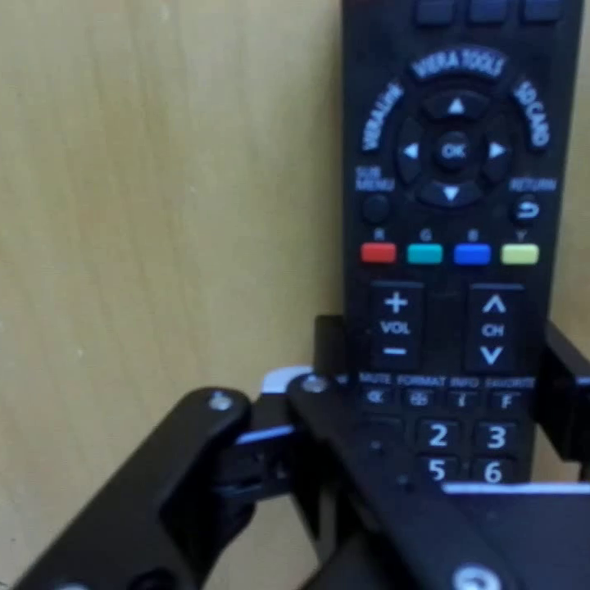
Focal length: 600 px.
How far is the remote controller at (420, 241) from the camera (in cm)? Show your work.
Actual span ≈ 4.8 cm
Endpoints: (344, 241), (555, 241)
Span in pixels = 555 − 344 = 211 px
Distance from the camera = focal length × actual span / span in pixels = 600 × 4.8 / 211 = 13.6 cm
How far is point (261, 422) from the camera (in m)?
0.121
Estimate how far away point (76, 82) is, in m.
0.159
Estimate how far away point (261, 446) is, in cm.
11.5
